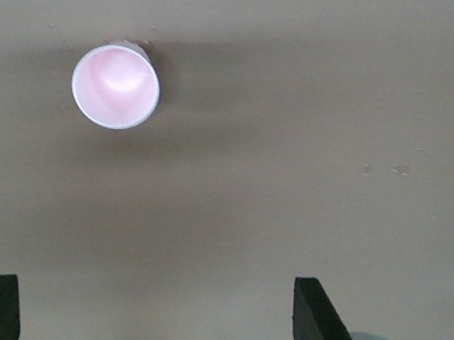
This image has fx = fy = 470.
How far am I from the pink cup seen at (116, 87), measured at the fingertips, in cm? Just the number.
32.7
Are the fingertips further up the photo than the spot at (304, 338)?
yes
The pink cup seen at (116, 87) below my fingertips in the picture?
no
